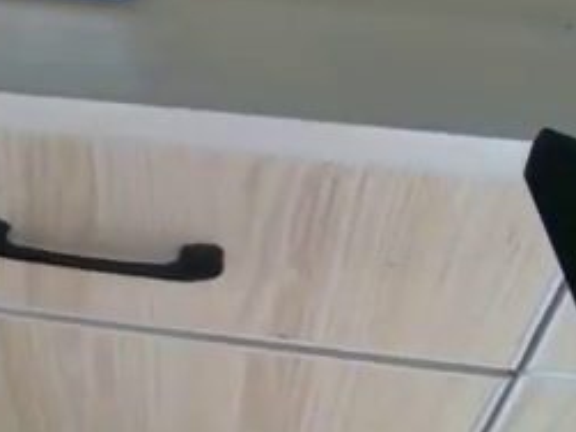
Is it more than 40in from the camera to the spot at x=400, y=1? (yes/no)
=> no
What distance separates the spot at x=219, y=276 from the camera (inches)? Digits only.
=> 15.2
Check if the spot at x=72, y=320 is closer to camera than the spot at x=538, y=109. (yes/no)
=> no
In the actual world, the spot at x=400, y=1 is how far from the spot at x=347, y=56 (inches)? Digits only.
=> 2.5
